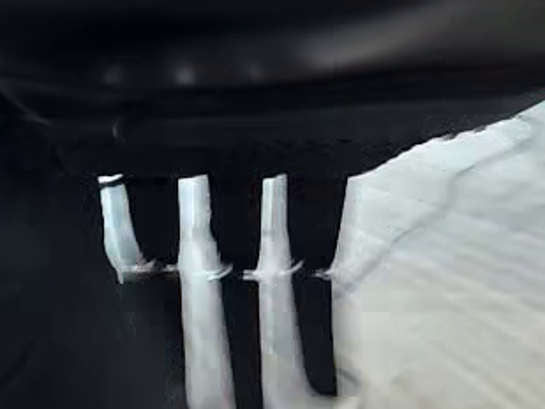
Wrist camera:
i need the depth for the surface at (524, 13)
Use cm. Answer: The depth is 6.7cm.
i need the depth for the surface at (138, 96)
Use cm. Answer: The depth is 6.5cm.
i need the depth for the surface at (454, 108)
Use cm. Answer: The depth is 7.8cm.
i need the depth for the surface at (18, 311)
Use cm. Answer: The depth is 7.3cm.
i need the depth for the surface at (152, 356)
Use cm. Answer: The depth is 7.0cm.
